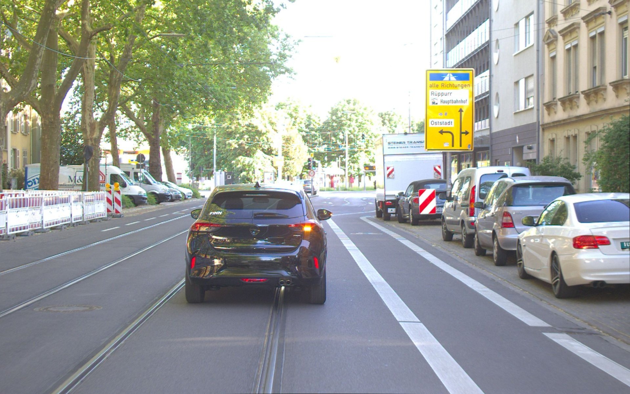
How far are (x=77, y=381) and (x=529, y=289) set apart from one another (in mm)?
9472

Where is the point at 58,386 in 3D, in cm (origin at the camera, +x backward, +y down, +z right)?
(-824, 141, -186)

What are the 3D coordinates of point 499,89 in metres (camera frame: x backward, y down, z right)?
(-59.71, -5.44, 9.92)

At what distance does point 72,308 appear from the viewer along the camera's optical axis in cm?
1292

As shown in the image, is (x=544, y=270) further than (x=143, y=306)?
Yes

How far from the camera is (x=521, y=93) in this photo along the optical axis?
179 feet

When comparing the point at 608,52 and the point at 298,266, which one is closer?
the point at 298,266

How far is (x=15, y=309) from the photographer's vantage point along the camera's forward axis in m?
12.8

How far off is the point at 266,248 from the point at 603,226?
4.58 m

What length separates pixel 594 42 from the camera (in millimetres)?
40828

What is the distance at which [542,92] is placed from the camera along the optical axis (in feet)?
162

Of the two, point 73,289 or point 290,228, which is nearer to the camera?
point 290,228

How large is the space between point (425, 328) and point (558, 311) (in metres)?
2.85

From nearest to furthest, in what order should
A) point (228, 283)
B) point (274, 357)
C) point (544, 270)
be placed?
point (274, 357)
point (228, 283)
point (544, 270)

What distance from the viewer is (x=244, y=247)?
12.7m

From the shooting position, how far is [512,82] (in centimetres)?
5654

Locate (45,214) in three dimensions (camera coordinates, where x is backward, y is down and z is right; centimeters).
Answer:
(-3247, 61, -772)

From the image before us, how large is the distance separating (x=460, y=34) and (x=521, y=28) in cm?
2446

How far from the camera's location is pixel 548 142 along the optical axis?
47774mm

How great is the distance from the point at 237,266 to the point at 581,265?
4.74 meters

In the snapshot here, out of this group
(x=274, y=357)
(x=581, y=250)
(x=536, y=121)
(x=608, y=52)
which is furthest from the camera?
(x=536, y=121)

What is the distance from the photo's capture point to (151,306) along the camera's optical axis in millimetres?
13182

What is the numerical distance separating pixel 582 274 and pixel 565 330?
2462 mm
